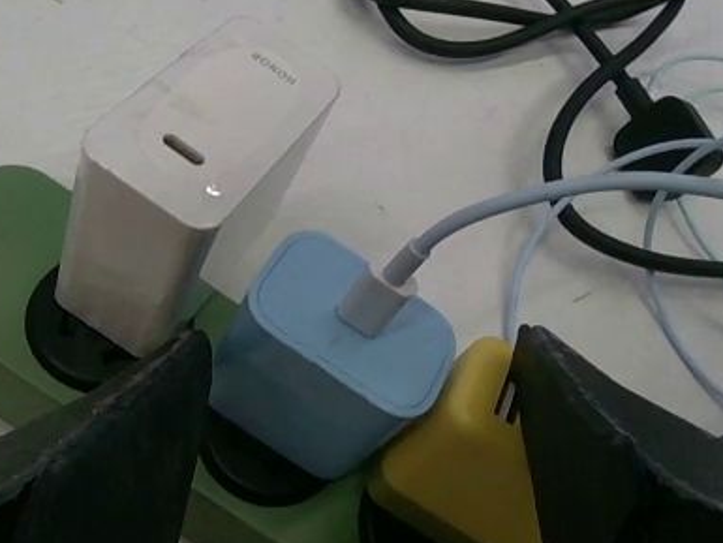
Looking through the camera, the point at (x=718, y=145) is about 0.278 metres away.
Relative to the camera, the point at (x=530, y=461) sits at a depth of 0.139 metres.
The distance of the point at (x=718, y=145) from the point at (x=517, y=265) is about 0.098 metres.
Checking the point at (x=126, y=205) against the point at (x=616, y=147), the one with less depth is the point at (x=126, y=205).
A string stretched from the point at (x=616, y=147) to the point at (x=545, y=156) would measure 0.054 metres.
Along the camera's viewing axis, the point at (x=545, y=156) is 0.268 metres out.
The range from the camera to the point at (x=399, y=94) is 0.280 metres.
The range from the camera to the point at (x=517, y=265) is 0.262 metres.
